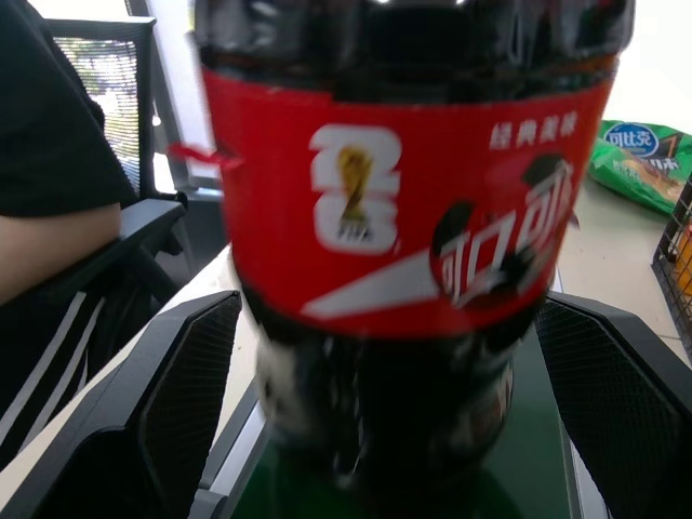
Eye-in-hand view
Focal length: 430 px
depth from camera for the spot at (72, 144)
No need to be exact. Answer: 17 inches
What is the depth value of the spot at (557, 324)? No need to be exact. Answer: 3 inches
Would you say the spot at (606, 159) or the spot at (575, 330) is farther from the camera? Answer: The spot at (606, 159)
